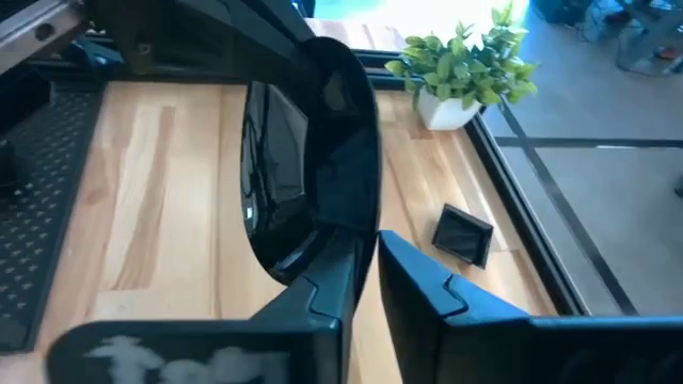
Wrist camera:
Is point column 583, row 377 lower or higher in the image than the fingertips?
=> lower
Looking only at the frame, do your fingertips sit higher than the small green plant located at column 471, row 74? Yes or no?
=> no
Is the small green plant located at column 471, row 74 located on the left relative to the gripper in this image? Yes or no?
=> no
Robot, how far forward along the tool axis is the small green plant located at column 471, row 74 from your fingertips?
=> approximately 12.9 in
